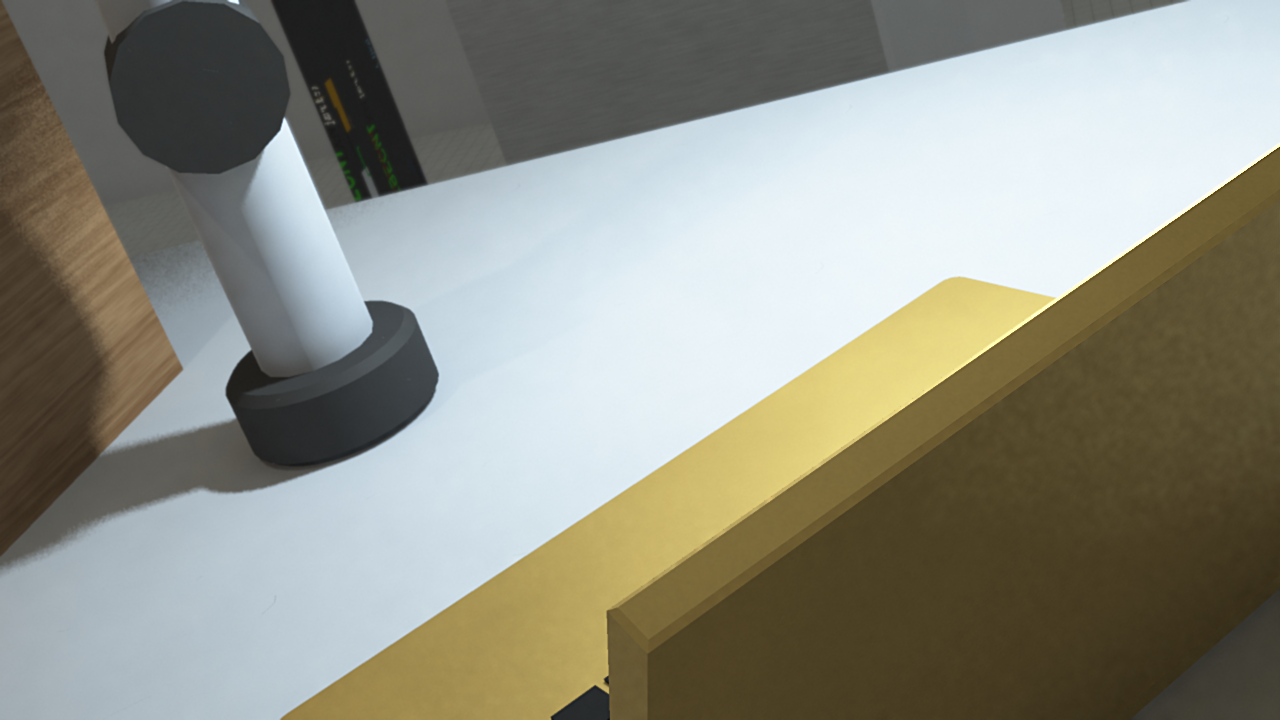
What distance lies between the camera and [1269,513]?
1.251 feet

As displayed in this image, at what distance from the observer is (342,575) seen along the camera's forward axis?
0.600 m

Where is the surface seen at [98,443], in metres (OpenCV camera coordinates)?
(-0.249, 0.038, 0.769)

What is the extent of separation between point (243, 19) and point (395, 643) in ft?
0.802

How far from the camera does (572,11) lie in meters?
1.988

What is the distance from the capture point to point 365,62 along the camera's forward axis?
271.7 centimetres

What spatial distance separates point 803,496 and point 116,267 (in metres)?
0.642

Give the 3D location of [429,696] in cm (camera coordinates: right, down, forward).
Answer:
(-6.2, 10.0, 49.5)

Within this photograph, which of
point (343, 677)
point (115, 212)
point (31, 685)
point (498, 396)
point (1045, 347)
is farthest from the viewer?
point (115, 212)

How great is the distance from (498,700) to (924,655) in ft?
0.751

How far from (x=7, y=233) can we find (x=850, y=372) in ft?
1.266

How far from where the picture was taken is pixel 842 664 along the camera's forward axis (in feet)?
0.828

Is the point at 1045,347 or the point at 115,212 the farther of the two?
the point at 115,212

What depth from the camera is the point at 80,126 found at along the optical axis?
13.428 feet

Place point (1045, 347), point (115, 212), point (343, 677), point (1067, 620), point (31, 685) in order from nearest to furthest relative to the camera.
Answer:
point (1045, 347), point (1067, 620), point (343, 677), point (31, 685), point (115, 212)

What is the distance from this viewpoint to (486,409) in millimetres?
683

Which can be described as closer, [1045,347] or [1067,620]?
[1045,347]

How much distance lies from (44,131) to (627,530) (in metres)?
0.383

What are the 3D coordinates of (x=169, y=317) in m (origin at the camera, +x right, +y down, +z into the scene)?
(-0.256, -0.023, 0.909)

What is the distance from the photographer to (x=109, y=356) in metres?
0.784

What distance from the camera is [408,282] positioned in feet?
2.760

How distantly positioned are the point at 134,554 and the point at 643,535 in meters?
0.242
